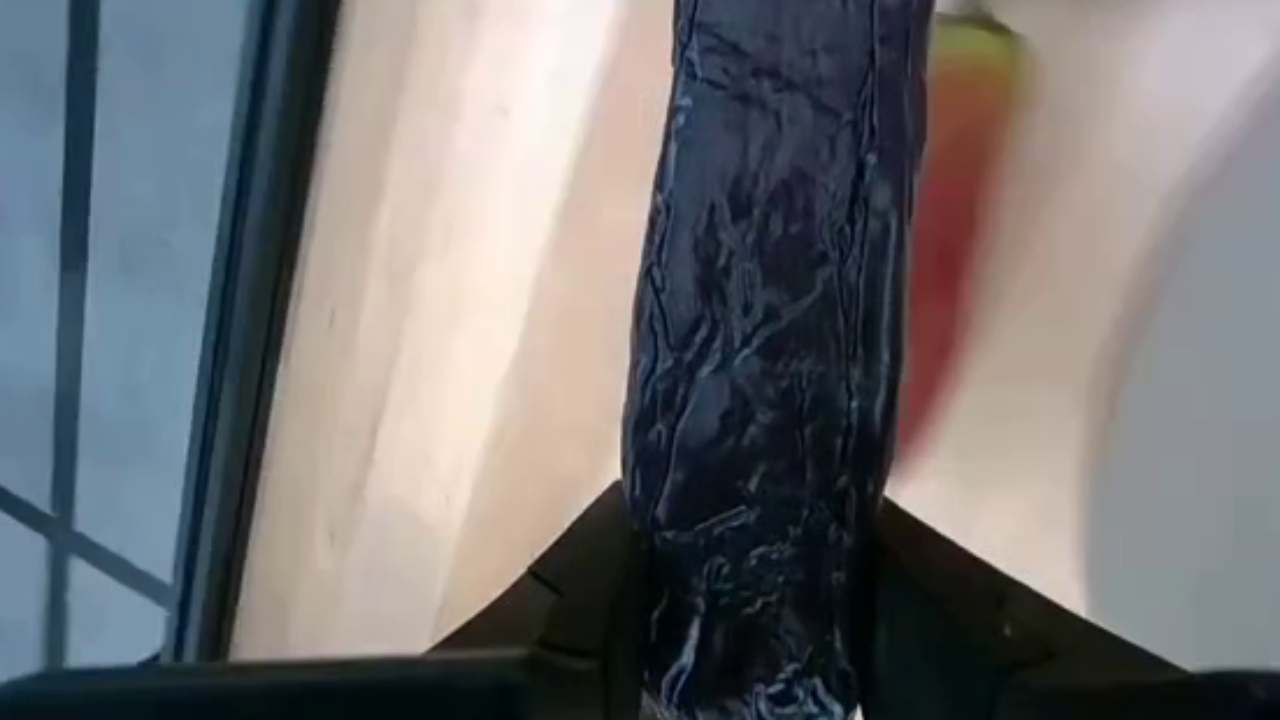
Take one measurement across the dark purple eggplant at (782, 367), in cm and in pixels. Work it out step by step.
True span ≈ 3.1 cm
Opposite edges: (632, 353), (898, 379)
Span in pixels = sqrt((898 - 632)^2 + (379 - 353)^2) = 267 px
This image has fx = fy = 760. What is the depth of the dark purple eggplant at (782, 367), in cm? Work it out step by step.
Depth = focal length * true span / span in pixels = 760 * 3.1 / 267 = 8.8 cm
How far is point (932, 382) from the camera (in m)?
0.23
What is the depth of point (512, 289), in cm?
26.7
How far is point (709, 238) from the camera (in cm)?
8.5
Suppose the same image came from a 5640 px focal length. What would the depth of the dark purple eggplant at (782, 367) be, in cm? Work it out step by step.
Depth = focal length * true span / span in pixels = 5640 * 3.1 / 267 = 65.5 cm
